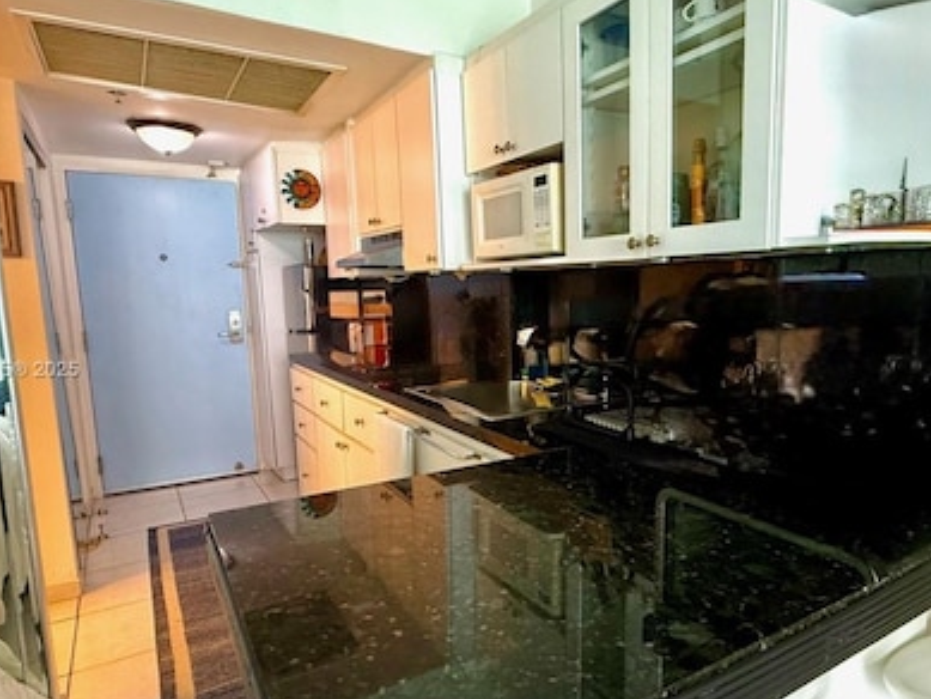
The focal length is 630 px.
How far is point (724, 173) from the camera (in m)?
1.378
